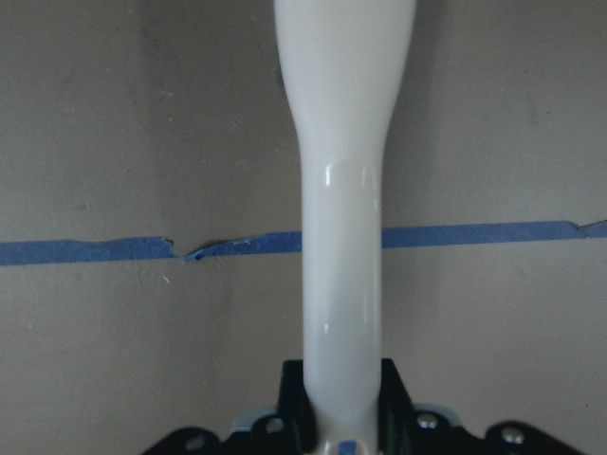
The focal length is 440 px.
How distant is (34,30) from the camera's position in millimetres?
148

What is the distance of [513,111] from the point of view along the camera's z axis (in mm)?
187

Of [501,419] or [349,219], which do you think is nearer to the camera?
[349,219]

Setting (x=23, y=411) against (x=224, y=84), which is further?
(x=23, y=411)

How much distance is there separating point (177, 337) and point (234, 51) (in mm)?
126

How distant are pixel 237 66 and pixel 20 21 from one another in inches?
2.88

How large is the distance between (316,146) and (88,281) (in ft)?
0.388

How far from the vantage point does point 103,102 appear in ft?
0.524

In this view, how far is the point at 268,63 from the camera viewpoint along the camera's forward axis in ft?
0.539

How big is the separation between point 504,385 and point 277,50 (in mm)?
212

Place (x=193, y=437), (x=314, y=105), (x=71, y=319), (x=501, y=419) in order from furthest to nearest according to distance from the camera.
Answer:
(x=501, y=419), (x=71, y=319), (x=314, y=105), (x=193, y=437)

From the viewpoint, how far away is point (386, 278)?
0.676ft

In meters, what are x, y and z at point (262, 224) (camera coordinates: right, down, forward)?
(-0.020, 0.000, 0.186)

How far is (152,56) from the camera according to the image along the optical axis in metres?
0.157

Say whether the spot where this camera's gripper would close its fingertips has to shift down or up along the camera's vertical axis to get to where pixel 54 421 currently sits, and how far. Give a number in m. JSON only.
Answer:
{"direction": "down", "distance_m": 0.032}

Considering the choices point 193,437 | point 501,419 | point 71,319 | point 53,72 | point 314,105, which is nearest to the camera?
point 193,437

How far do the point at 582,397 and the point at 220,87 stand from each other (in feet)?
0.875

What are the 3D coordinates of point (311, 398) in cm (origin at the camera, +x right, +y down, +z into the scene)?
(0.1, 5.2, 13.2)

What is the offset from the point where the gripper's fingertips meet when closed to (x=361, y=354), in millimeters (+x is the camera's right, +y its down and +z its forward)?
(5, -22, -31)

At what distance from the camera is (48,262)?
17.7 centimetres

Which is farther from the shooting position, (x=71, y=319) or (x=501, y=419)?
(x=501, y=419)

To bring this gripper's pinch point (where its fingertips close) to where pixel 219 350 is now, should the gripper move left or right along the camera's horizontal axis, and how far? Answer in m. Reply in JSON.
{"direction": "left", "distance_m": 0.053}

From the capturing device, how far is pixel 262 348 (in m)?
0.209

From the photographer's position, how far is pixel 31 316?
18.4 cm

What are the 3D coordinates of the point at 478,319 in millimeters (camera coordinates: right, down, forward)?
(87, 49, 224)

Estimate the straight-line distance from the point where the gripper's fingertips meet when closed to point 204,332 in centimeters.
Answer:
7.2

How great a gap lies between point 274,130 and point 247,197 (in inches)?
1.17
